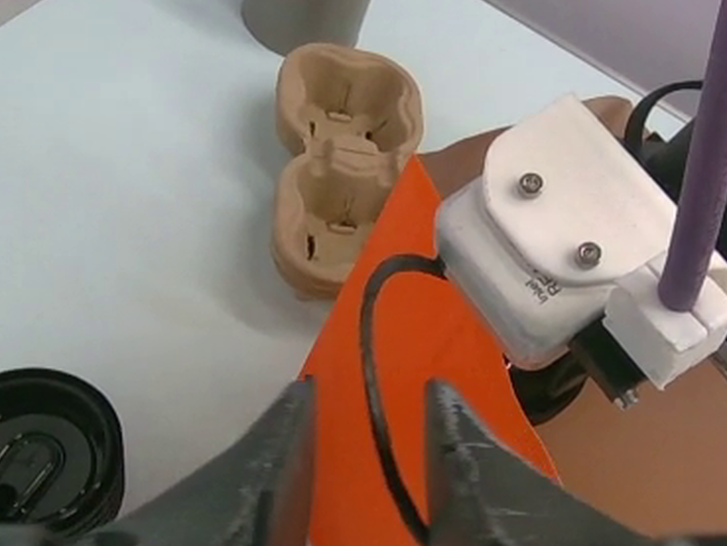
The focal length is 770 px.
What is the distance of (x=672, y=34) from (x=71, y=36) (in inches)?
23.09

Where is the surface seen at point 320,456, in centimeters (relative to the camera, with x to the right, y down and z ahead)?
(-2.2, 9.2, 38.2)

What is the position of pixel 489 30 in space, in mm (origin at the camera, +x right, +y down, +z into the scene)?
(125, -239, 769)

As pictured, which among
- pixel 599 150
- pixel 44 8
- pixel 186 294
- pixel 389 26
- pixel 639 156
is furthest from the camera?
pixel 389 26

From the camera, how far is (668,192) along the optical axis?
221 mm

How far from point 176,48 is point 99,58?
0.063 meters

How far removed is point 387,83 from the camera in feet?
1.954

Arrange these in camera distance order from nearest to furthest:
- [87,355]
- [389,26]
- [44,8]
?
[87,355] → [44,8] → [389,26]

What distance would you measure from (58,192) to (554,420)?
1.188 ft

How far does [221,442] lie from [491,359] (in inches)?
10.65

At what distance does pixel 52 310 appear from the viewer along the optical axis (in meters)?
0.476

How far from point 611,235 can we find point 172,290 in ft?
1.285

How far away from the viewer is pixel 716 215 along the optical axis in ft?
0.434

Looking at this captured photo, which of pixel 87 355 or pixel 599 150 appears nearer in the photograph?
pixel 599 150

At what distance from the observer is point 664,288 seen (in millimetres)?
144

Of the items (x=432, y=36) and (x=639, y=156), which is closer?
(x=639, y=156)

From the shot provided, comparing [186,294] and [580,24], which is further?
[580,24]

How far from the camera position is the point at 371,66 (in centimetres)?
59.1

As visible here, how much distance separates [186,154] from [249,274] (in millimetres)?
112

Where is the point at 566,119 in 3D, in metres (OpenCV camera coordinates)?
(0.045, -0.034, 0.173)

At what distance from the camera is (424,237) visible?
0.263 metres

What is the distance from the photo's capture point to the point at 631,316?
0.490 feet

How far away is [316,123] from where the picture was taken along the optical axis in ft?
1.959
